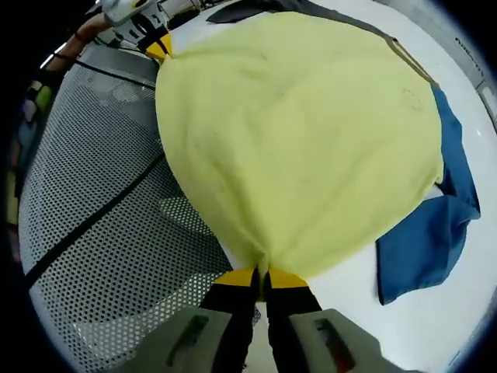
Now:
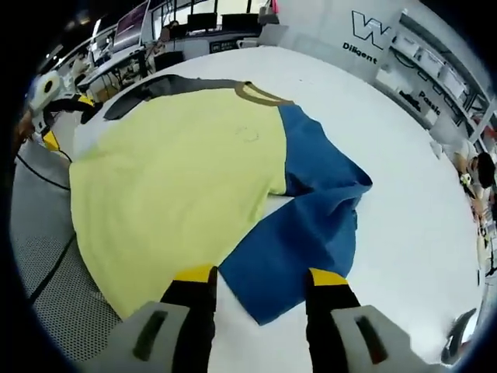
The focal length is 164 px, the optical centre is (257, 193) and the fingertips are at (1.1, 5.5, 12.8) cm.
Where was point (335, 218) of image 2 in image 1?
[459, 231]
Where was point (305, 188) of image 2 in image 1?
[452, 189]
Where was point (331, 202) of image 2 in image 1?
[462, 214]
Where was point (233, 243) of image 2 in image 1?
[401, 215]
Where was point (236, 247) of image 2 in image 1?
[400, 222]
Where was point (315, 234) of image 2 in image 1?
[449, 238]
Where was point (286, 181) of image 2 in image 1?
[443, 173]
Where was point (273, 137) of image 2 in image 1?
[432, 117]
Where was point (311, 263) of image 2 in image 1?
[434, 262]
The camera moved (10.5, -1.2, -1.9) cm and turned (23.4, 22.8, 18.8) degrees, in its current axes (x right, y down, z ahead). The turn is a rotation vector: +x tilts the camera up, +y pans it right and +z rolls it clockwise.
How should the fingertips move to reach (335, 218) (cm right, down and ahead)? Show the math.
Same point in image 1: (459, 231)
Lens distortion: too large to triangulate
Depth by eye ≈ 15.0 cm
Right of the camera ≈ 7.7 cm
Down from the camera ≈ 2.5 cm
Offset = (right, down, depth) - fingertips = (7.7, 2.5, 15.0) - (1.1, 5.5, 12.8) = (6.6, -3.0, 2.2) cm
Between the fingers? no
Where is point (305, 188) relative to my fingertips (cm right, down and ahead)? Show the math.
Same point in image 1: (452, 189)
Lens distortion: too large to triangulate
Depth by eye ≈ 17.7 cm
Right of the camera = (x - centre x) × depth / focal length = (305 - 257) × 17.7 / 164 = 5.2 cm
Down from the camera = (y - centre y) × depth / focal length = (188 - 193) × 17.7 / 164 = -0.5 cm
Offset = (right, down, depth) - fingertips = (5.2, -0.5, 17.7) - (1.1, 5.5, 12.8) = (4.1, -6.0, 4.9) cm
Between the fingers? no
